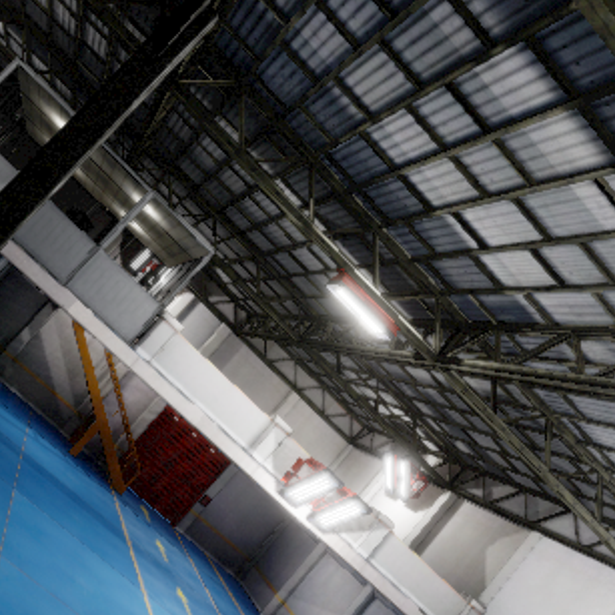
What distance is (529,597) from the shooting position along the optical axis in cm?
1743

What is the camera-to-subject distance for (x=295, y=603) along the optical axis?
78.6ft

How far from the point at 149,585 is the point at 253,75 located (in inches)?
482

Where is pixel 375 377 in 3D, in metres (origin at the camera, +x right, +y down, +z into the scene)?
(2.09, 2.39, 21.75)

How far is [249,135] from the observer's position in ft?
45.8

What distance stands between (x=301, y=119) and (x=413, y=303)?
5260mm

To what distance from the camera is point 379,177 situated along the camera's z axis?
11670mm

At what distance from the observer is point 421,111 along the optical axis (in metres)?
9.63

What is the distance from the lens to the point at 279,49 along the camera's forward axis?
35.1 ft

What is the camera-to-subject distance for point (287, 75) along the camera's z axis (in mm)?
11145

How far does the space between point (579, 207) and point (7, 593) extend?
31.9 feet

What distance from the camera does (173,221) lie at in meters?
15.2

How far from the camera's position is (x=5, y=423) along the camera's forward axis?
60.1 ft

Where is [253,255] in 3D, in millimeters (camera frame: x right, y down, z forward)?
(-1809, -1567, 20158)

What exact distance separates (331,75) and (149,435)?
1986 centimetres

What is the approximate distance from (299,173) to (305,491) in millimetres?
7440

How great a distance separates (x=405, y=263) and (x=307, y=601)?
621 inches

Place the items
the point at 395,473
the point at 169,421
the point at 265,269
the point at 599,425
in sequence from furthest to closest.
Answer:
the point at 169,421 > the point at 395,473 > the point at 265,269 > the point at 599,425

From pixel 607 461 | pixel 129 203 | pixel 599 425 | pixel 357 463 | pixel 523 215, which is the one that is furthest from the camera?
pixel 357 463

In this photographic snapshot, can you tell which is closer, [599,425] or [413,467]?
[599,425]

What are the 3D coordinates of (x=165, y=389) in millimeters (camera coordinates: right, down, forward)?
(-3393, 1955, 14637)

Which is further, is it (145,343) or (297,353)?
(297,353)

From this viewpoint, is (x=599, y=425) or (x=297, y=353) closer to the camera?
(x=599, y=425)
